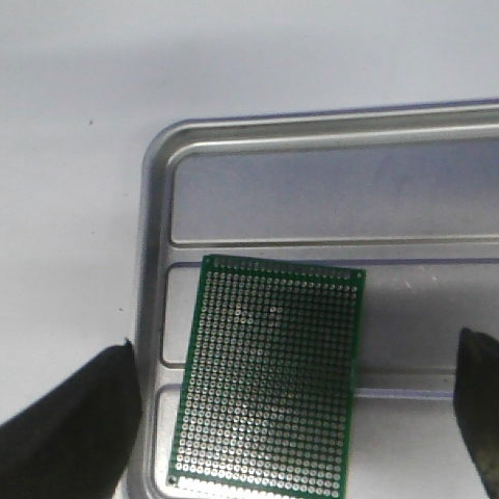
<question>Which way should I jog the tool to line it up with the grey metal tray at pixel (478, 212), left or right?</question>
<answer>I'd say right.</answer>
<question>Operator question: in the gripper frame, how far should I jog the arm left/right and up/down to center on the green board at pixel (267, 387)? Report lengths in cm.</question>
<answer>It's 1.0 cm to the left and 4.0 cm down.</answer>
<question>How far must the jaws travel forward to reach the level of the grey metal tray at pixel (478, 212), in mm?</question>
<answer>Roughly 74 mm ahead of the tips.</answer>
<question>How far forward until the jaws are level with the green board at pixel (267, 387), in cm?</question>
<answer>Around 5.1 cm to go.</answer>
